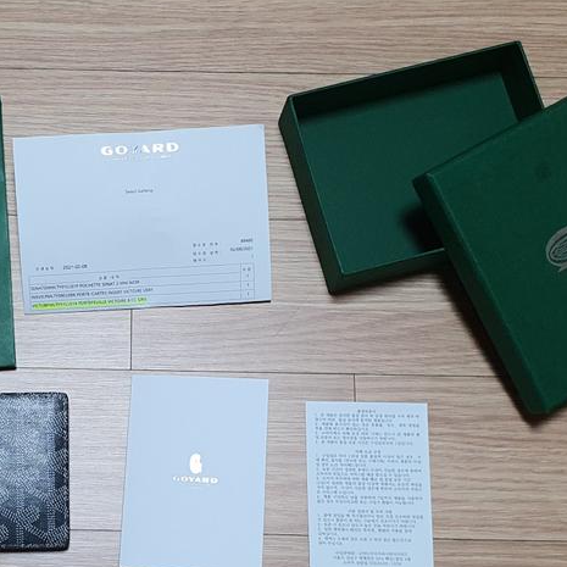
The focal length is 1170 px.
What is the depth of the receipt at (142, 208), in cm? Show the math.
Edge pixels: (16, 217), (269, 217)
Real size ≈ 15.2 cm
Size in the image = 269 − 16 = 253 px
Depth = focal length × real size ÷ size in the image = 1170 × 15.2 ÷ 253 = 70.3 cm
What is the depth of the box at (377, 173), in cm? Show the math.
Edge pixels: (292, 172), (543, 104)
Real size ≈ 15.4 cm
Size in the image = √((543 − 292)² + (172 − 104)²) = 260 px
Depth = focal length × real size ÷ size in the image = 1170 × 15.4 ÷ 260 = 69.3 cm
